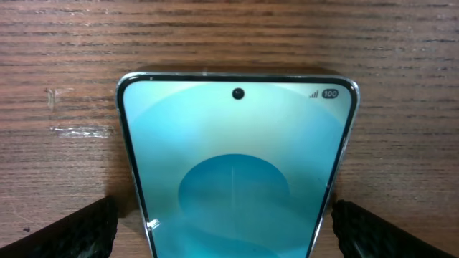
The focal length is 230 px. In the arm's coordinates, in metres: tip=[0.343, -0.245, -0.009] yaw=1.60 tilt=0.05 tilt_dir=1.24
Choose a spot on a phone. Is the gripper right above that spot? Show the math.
Phone: pixel (237, 136)
Where the gripper would land: (227, 212)
Gap right in the picture ≈ 0.003 m
Gap up in the picture ≈ 0.038 m
Picture right, in the arm's axes = (cos(yaw), sin(yaw)) = (cos(1.60), sin(1.60)) = (-0.029, 1.000)
Picture up, in the arm's axes = (-sin(yaw), cos(yaw)) = (-1.000, -0.029)
Move = gap right × picture right + gap up × picture up = 0.003 × (-0.029, 1.000) + 0.038 × (-1.000, -0.029) = (-0.038, 0.002) m
New position = tip + move = (0.343, -0.245) + (-0.038, 0.002) = (0.305, -0.243) m
Distance to move = √((-0.038)² + 0.002²) = 0.038 m
Lined up (within 0.02 m)? 0.038 ≥ 0.02, so no
